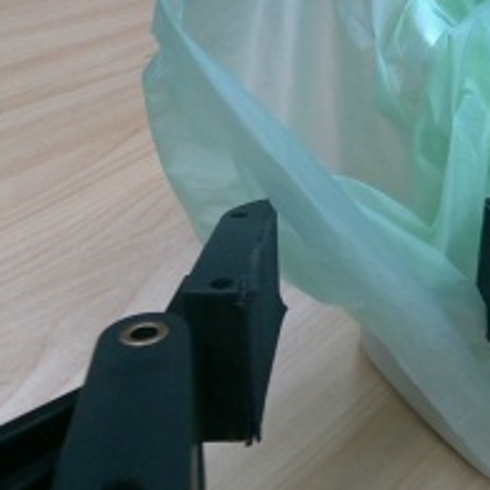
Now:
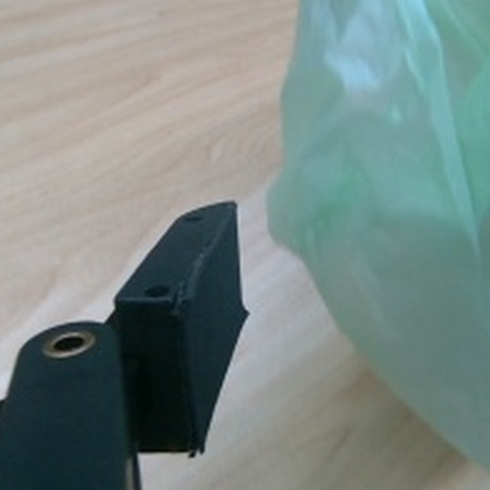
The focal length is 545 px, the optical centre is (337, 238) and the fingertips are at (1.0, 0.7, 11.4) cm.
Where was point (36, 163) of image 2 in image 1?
[27, 224]
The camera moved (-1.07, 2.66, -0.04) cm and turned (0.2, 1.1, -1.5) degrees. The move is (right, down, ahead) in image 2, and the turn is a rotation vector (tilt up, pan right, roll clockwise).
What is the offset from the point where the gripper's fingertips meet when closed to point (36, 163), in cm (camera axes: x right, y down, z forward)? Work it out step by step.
Match in image 1: (27, 224)
Lens distortion: small
Corrected for the turn = (27, 224) rotated by (-0.2, -1.1, 1.5) degrees = (13, 217)
Disparity in y = 217 - 163 = 54 px
Pixels from centre = 217 - 238 = -21 px
Depth = (focal length * move down - pixels from centre * move ahead) / disparity = (545 * 2.66 - (-21) * (-0.04)) / 54 = (1449.7 - 0.84) / 54 = 1448.86 / 54 = 26.8 cm
Right of the camera = (x - centre x) * depth / focal length = (36 - 337) * 26.8 / 545 = -14.8 cm
Down from the camera = (y - centre y) * depth / focal length = (163 - 238) * 26.8 / 545 = -3.7 cm
Offset = (right, down, depth) - fingertips = (-14.8, -3.7, 26.8) - (1.0, 0.7, 11.4) = (-15.8, -4.4, 15.4) cm
Would the fingertips close on that exact spot? no
